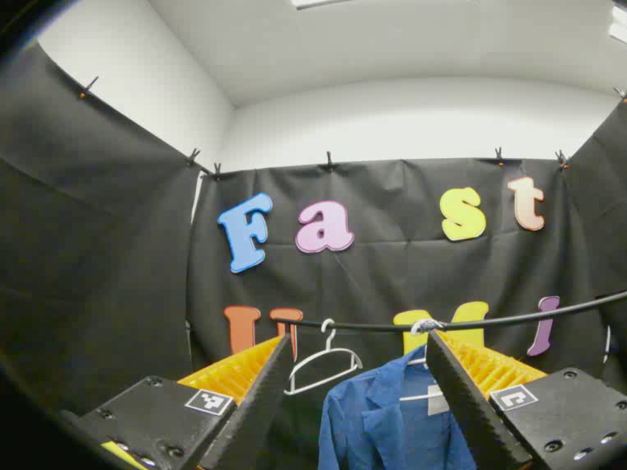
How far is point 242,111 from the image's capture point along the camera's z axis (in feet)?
7.18

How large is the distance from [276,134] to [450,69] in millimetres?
1642

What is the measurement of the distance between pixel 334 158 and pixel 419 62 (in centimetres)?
156.8

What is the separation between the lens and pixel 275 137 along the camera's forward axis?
1.93m

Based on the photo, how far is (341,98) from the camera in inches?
76.36

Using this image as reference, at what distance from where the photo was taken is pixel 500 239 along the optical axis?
2.555 feet

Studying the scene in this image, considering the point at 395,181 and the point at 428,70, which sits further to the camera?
the point at 428,70

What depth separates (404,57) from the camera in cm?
161.6

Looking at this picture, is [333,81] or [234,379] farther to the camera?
[333,81]

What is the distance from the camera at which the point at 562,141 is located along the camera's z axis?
970 millimetres

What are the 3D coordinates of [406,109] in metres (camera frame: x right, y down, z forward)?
(0.671, -1.090, 1.689)

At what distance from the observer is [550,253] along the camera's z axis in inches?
26.41

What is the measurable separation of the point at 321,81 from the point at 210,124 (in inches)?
42.78

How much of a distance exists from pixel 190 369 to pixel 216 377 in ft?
3.05

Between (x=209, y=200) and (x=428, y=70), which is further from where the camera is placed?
(x=428, y=70)

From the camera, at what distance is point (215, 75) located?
6.249ft

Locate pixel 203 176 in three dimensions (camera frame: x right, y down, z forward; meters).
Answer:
(-0.533, -0.301, 1.145)
